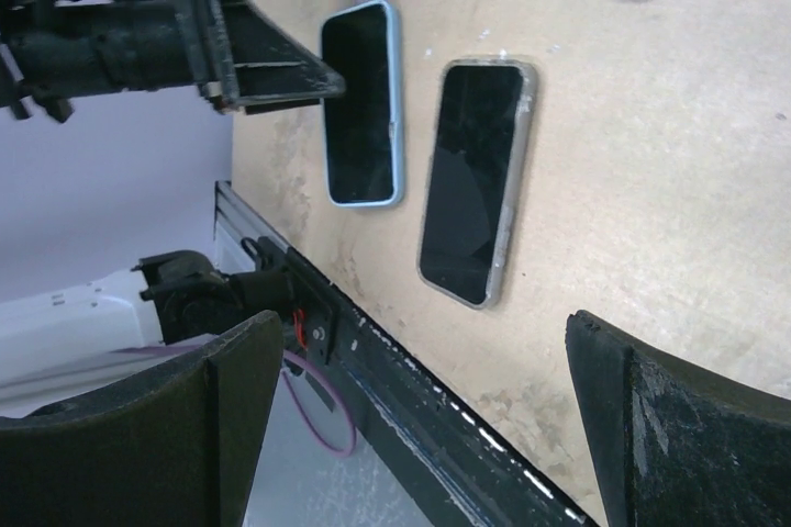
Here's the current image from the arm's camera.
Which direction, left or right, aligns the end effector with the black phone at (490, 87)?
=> right
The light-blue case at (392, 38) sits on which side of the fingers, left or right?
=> left
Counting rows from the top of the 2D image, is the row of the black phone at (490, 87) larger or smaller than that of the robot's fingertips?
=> smaller
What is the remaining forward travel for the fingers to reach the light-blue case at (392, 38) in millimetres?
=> about 270mm
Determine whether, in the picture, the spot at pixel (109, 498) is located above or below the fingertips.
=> below
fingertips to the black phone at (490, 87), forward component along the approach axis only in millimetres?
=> about 179mm
